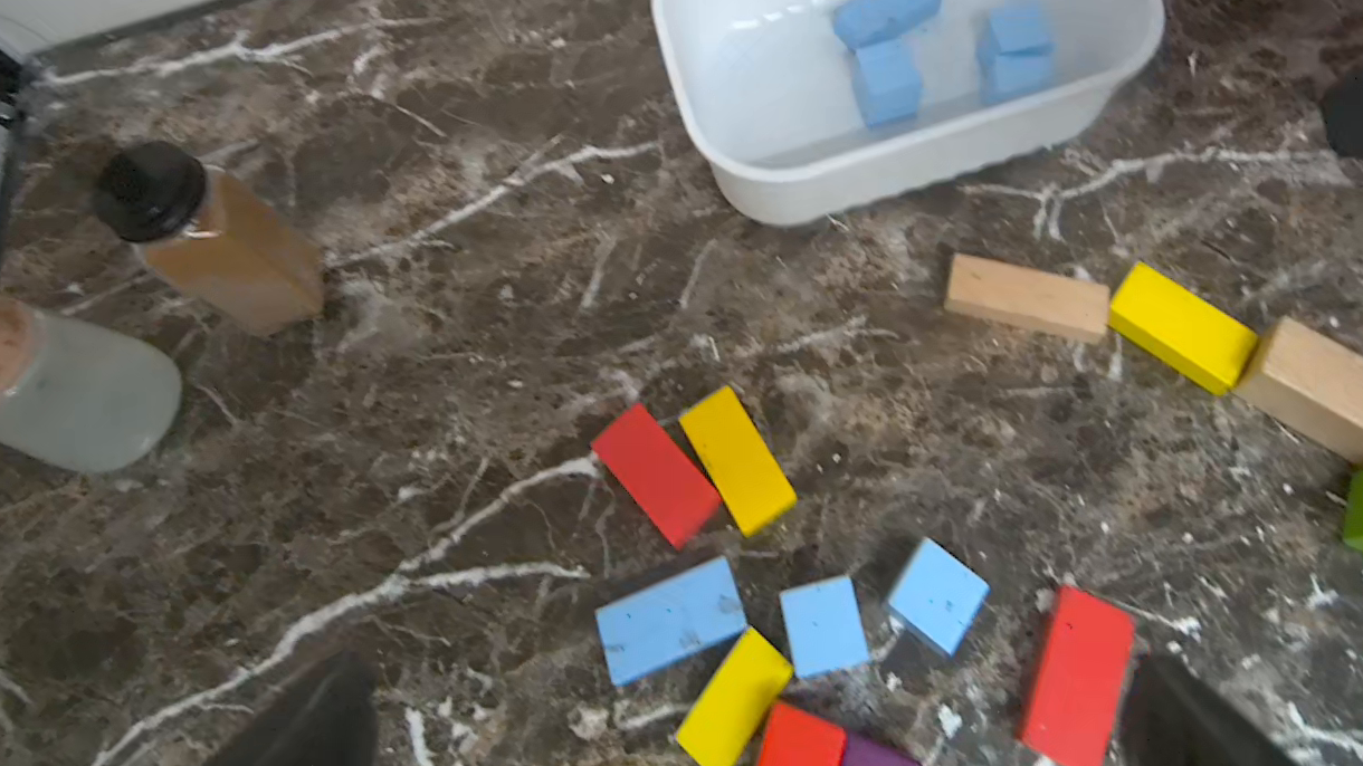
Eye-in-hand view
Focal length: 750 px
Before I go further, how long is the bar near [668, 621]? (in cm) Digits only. 6.0
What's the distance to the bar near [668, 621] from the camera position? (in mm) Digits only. 317
